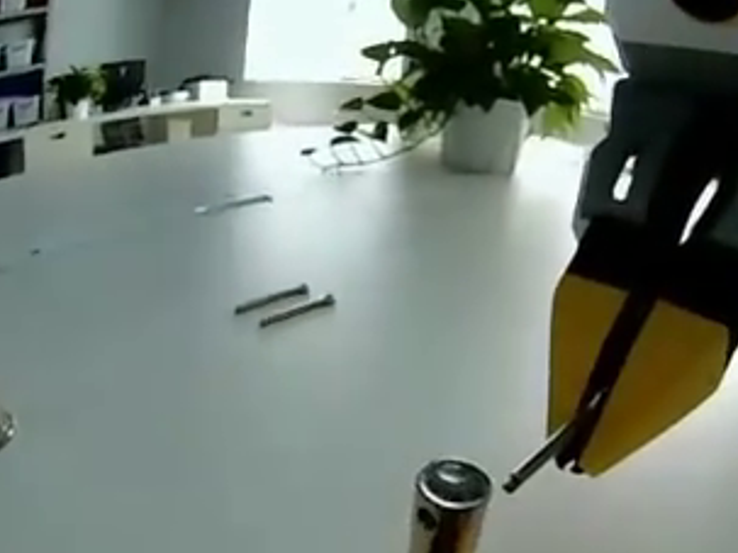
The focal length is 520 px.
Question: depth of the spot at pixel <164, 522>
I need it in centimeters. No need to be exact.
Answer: 14 cm.

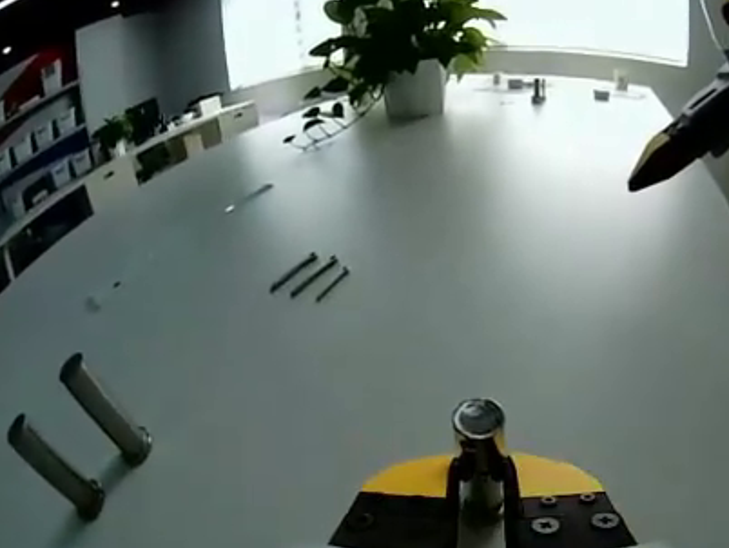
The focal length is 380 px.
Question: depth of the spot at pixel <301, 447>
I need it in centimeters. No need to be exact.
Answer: 17 cm.

